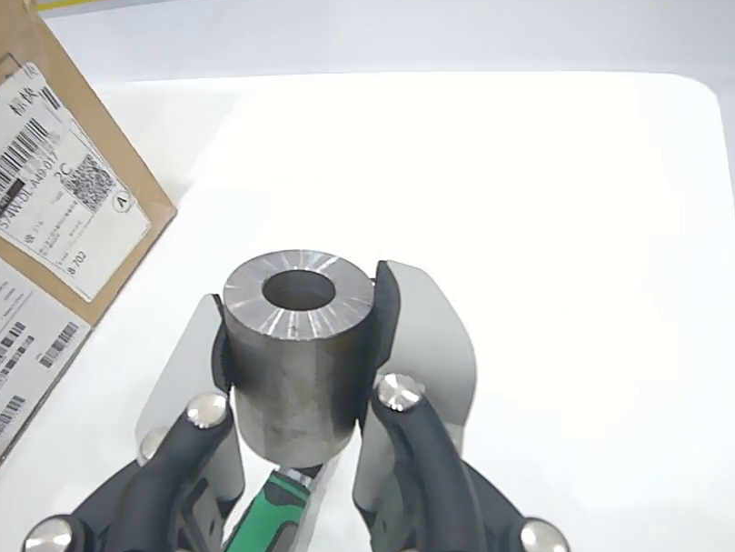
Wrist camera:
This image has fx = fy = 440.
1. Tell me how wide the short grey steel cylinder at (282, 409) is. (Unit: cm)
3.2 centimeters
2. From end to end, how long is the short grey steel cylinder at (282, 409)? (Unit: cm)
5.6 centimeters
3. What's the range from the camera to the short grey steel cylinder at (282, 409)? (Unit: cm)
10.8 centimeters
